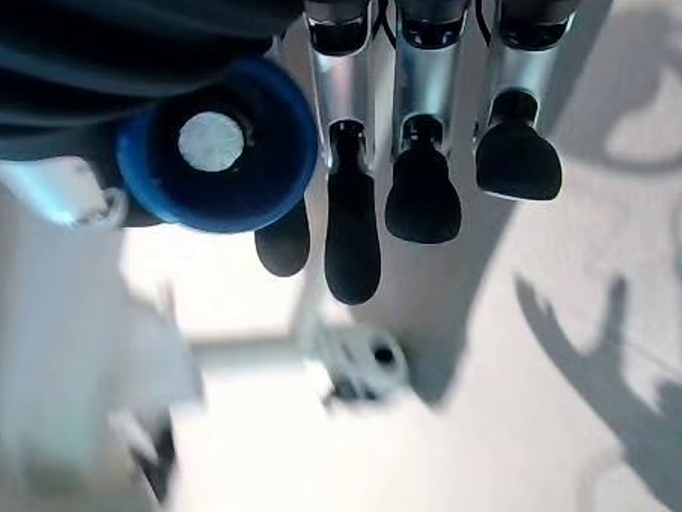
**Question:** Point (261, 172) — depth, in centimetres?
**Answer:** I'd estimate 9 centimetres.

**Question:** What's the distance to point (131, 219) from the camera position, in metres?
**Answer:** About 0.08 metres.

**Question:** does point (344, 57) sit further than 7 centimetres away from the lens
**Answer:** yes

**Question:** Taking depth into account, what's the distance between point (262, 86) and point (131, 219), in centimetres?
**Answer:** That's roughly 3 centimetres.

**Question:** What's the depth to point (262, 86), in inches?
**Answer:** 3 inches.

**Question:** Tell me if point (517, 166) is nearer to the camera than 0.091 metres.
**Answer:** no

